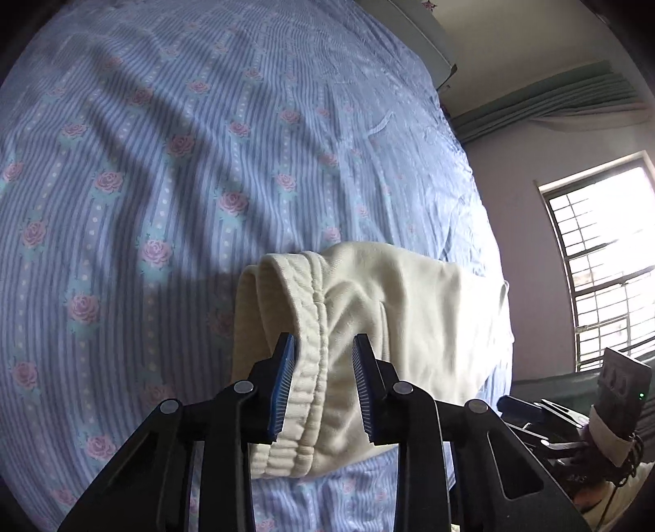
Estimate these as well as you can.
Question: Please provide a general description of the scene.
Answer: A folded cream garment or cloth lies on a bed covered with a blue striped, rose-patterned sheet, with the two black jaws of a gripper positioned close to it. A bright window with a dark grille and a gathered green curtain are visible on the right. Another black device appears at the lower right, near a partly visible hand.

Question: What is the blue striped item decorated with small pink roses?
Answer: A bed sheet

Question: I'm trying to figure out if the spot near (303,393) or the spot at pixel (336,188) is closer to the camera. Which?
Answer: the spot near (303,393)

Question: What's the range from the camera to the spot at pixel (332,478)?
Answer: 18.0cm

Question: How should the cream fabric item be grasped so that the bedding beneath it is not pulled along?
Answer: Pinch only its raised folded edge

Question: How far is the spot at pixel (343,377) from me, looking through this camera?
Answer: 15.6cm

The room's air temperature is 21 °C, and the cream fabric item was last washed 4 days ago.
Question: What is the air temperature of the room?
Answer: 21 °C

Question: Tell me the distance from the viewpoint to the sheet near (164,164).
Answer: 14.3cm

